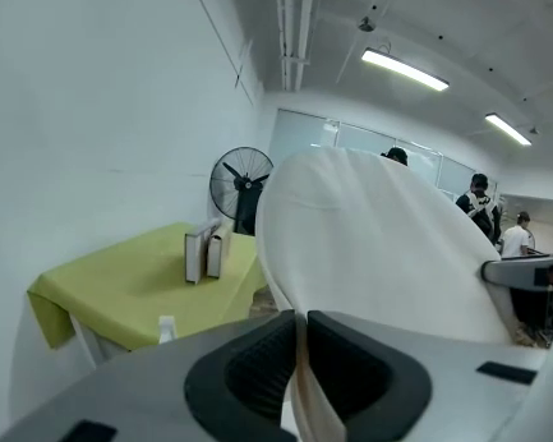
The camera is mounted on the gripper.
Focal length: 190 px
What's the camera's distance to pixel (x=331, y=96) in feet? Number only. 9.8
When you look at this photo, can you tell me which of the two, pixel (x=261, y=169) or pixel (x=428, y=97), is positioned farther away from the camera that took it? pixel (x=428, y=97)
distance camera pixel (x=222, y=157)
[feet] Number only. 6.1
Estimate depth: pixel (x=143, y=328). [feet] Number only. 1.3
If you measured straight from pixel (x=261, y=169) to pixel (x=395, y=78) with a ruler, what would you get in feet? Number only. 10.7
Distance of pixel (x=143, y=328) relative to pixel (x=222, y=157) in feet? Number only. 5.6
Depth check: which is nearer the camera, pixel (x=226, y=286) or pixel (x=395, y=78)? pixel (x=226, y=286)
